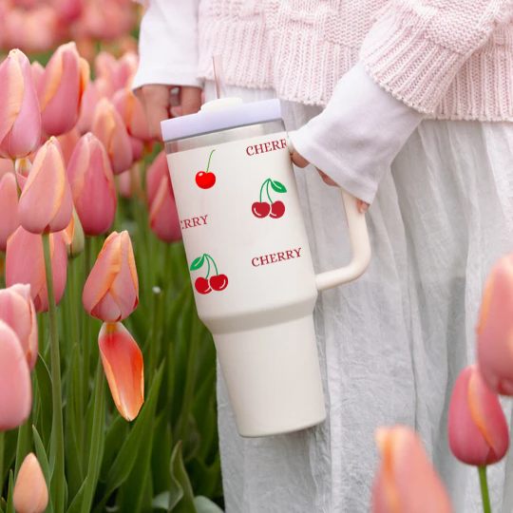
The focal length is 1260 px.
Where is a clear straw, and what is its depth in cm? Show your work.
Location: (218, 76)
Opposite edges: (217, 55), (221, 97)
Size in pixels = √((221 - 217)² + (97 - 55)²) = 42 px
True size ≈ 3.6 cm
Depth = focal length · true size / size in pixels = 1260 · 3.6 / 42 = 108.0 cm
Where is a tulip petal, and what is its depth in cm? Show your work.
Location: (123, 369)
Opposite edges: (112, 324), (134, 418)
Size in pixels = √((134 - 112)² + (418 - 324)²) = 97 px
True size ≈ 7.2 cm
Depth = focal length · true size / size in pixels = 1260 · 7.2 / 97 = 93.5 cm
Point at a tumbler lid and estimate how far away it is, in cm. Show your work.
Location: (220, 118)
Opposite edges: (161, 129), (280, 105)
Size in pixels = √((280 - 161)² + (129 - 105)²) = 121 px
True size ≈ 9.7 cm
Depth = focal length · true size / size in pixels = 1260 · 9.7 / 121 = 101.0 cm
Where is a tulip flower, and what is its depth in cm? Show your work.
Location: (92, 185)
Opposite edges: (86, 134), (99, 234)
Size in pixels = √((99 - 86)² + (234 - 134)²) = 101 px
True size ≈ 8.7 cm
Depth = focal length · true size / size in pixels = 1260 · 8.7 / 101 = 108.5 cm
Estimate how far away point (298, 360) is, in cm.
103.9
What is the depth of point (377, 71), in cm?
99.3
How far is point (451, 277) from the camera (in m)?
1.133
